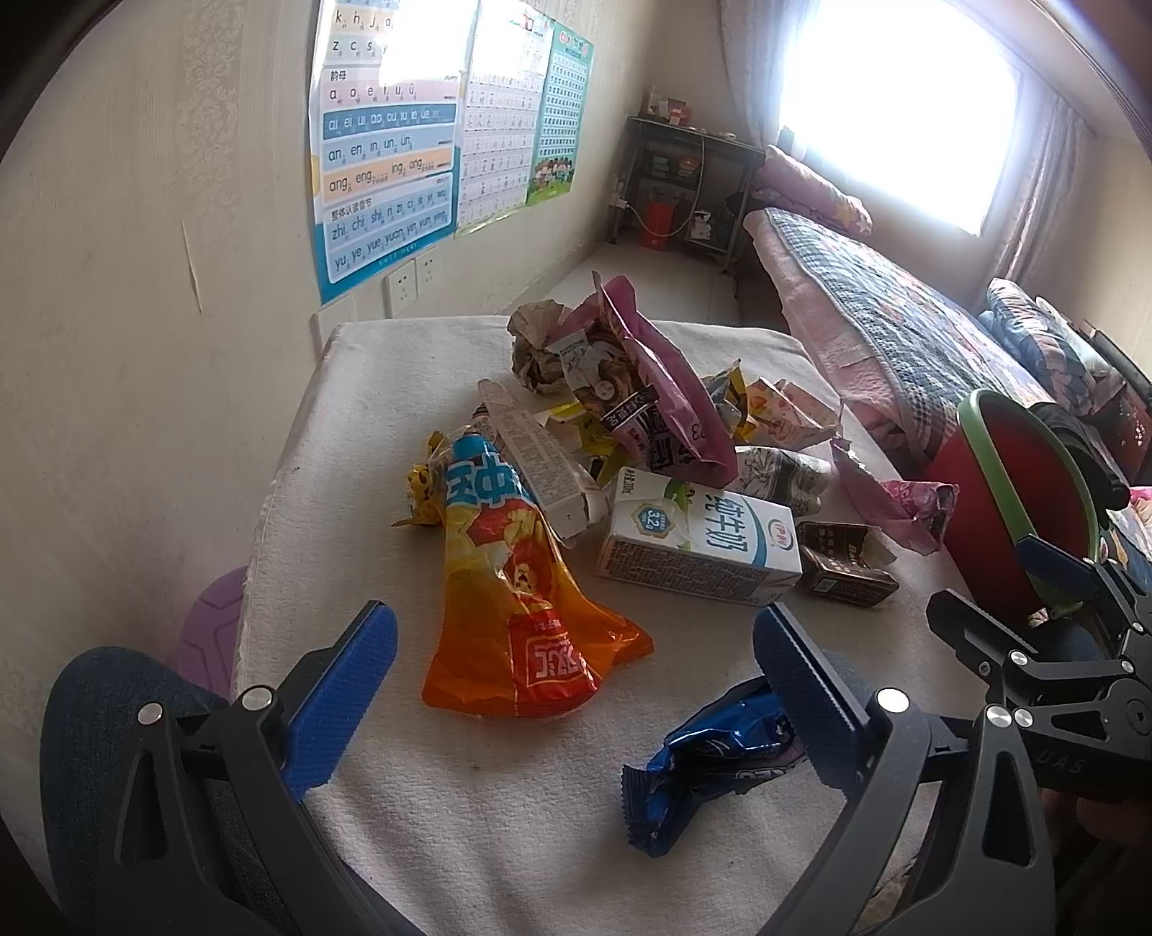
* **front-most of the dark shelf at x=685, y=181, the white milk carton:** the white milk carton
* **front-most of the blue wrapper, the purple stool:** the blue wrapper
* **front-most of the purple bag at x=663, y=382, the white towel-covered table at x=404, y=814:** the white towel-covered table
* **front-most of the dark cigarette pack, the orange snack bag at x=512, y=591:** the orange snack bag
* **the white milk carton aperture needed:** 6.2 cm
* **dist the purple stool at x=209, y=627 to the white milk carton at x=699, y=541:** 52.3 cm
